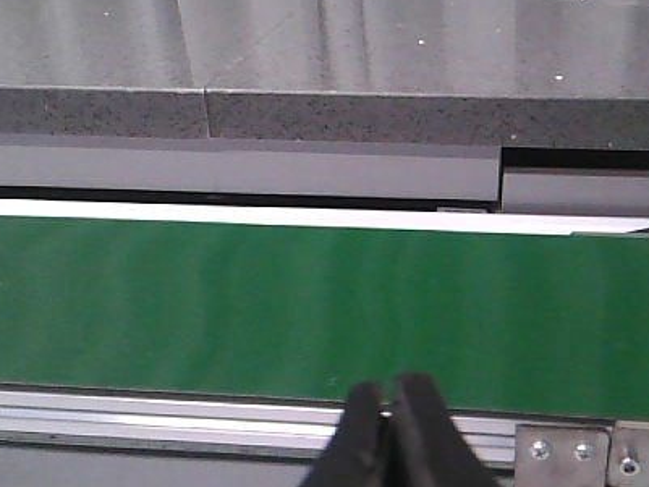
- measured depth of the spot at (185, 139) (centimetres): 62
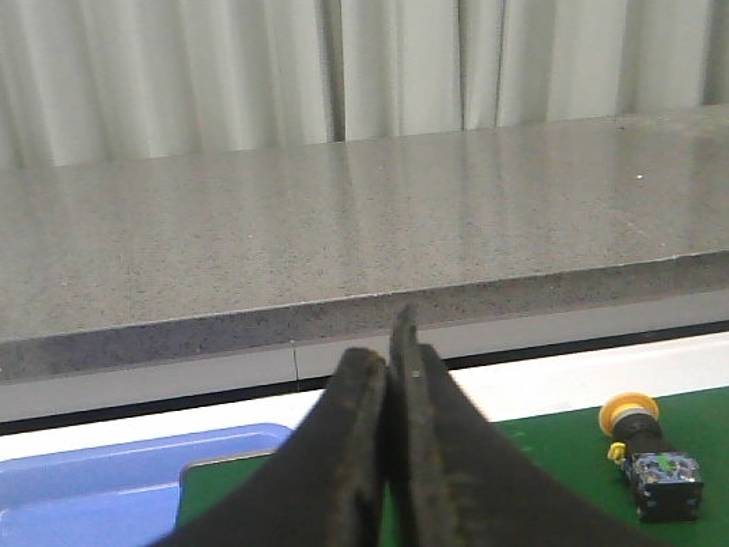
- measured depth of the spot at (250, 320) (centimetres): 61
